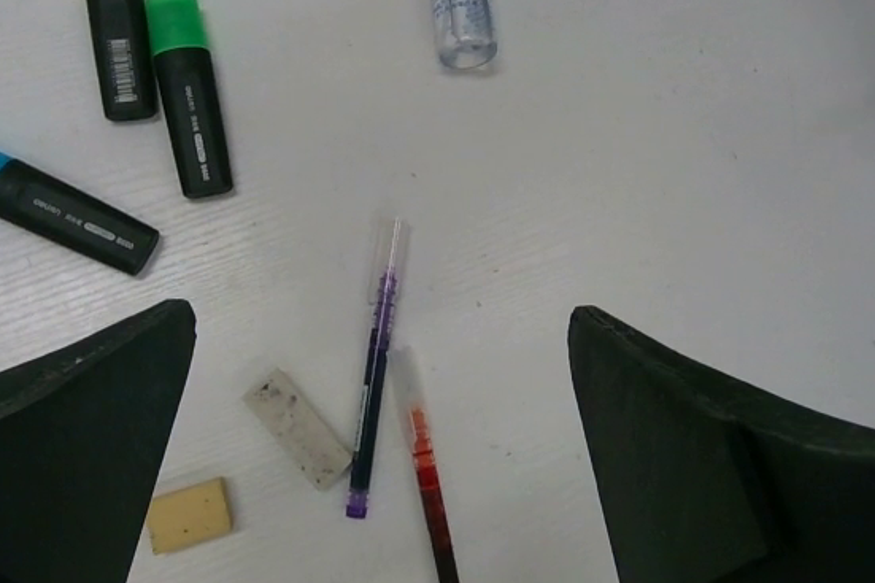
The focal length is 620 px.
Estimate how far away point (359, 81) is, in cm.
33.1
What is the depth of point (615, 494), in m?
0.117
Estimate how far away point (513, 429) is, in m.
0.300
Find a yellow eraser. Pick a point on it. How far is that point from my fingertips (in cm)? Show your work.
Where the fingertips would meet: pixel (377, 315), depth ≈ 14.9 cm
Yellow eraser: pixel (189, 517), depth ≈ 25.7 cm
Ahead = object depth − fingertip depth = 25.7 − 14.9 = 10.8 cm
Right of the fingertips ≈ -8.2 cm
Down from the fingertips ≈ 9.7 cm
Total distance = √(ahead² + right² + down²) = √(10.8² + (-8.2)² + 9.7²) = 16.7 cm
